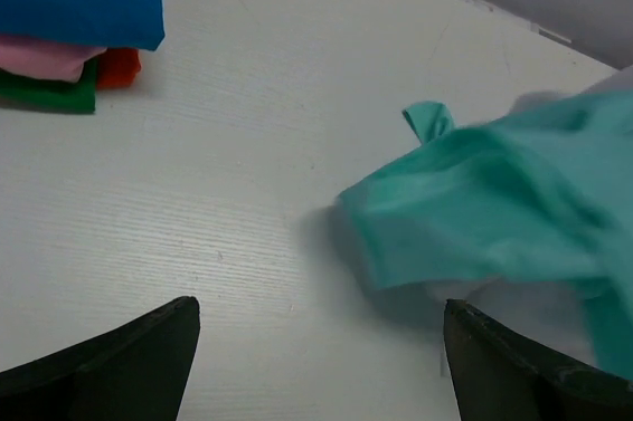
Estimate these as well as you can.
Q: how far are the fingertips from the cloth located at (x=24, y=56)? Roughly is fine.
11in

